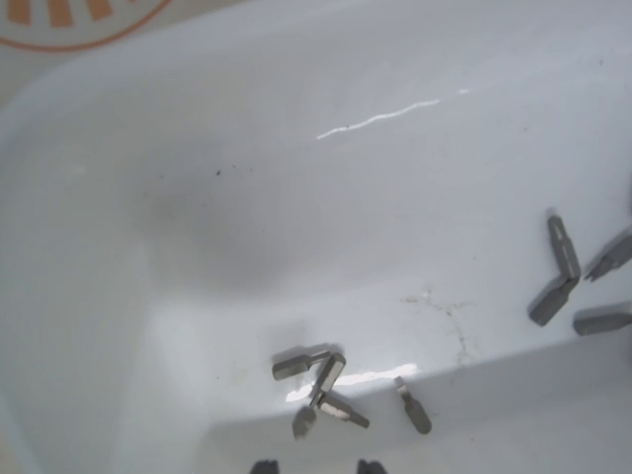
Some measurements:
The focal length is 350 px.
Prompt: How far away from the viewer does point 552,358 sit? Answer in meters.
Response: 0.147 meters

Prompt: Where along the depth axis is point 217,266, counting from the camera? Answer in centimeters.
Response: 13.2 centimeters

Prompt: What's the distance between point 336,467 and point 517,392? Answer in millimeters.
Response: 85 millimeters

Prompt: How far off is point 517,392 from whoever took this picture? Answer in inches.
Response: 5.9 inches

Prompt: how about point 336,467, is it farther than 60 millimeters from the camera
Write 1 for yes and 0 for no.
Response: 1

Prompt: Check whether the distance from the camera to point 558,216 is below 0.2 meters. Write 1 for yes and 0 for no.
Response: 1

